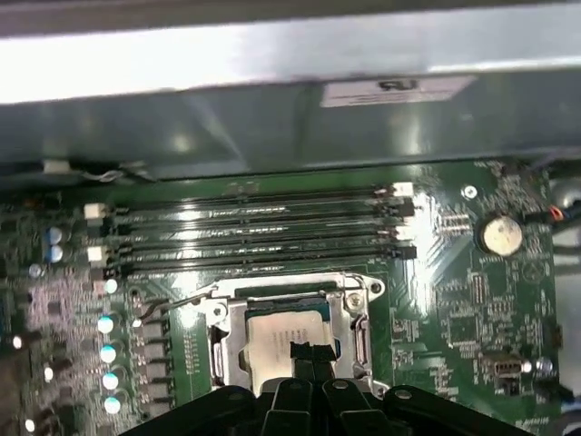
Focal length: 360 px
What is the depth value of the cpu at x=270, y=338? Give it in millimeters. 182 millimeters.
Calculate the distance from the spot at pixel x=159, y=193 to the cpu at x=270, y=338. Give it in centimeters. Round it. 9 centimeters.
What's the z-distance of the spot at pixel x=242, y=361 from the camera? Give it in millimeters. 183 millimeters.
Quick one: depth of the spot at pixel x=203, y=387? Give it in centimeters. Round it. 19 centimeters.
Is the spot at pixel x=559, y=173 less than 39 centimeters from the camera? Yes.
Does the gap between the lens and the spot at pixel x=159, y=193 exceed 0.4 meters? No.
